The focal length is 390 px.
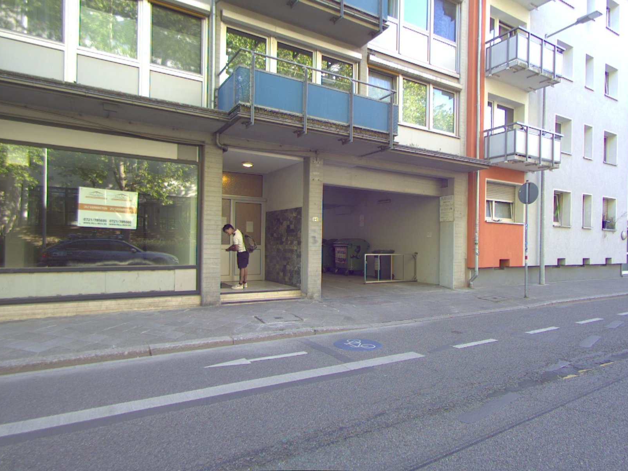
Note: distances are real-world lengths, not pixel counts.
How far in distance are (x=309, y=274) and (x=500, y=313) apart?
172 inches

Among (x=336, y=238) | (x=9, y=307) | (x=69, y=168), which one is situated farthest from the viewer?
(x=336, y=238)

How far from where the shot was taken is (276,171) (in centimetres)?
1083

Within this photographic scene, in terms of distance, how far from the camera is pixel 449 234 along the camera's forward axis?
12249 millimetres

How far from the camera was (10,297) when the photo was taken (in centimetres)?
647

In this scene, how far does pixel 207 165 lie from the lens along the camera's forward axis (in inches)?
321

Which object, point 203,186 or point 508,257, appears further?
point 508,257

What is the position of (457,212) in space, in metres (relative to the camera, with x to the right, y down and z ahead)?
(4.53, -0.71, 12.30)

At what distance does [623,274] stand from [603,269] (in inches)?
42.9

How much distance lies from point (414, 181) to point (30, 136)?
9752mm

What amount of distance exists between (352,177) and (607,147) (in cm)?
1395

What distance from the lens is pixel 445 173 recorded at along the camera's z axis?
12.1 metres

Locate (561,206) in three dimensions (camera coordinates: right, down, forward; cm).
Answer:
(984, -111, 1559)

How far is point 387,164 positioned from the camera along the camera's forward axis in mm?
10807

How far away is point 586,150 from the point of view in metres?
16.3

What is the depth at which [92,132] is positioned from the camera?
23.4ft

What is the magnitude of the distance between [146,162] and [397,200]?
9.17 metres

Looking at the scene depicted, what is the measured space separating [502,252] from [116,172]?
39.7 ft

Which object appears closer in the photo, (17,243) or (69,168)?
(17,243)

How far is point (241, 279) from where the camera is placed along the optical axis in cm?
961

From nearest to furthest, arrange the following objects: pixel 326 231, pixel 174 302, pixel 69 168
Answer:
pixel 174 302, pixel 69 168, pixel 326 231

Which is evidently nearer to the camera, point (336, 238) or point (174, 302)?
point (174, 302)

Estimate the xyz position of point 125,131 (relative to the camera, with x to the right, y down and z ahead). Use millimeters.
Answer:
(-3640, -1930, 7410)
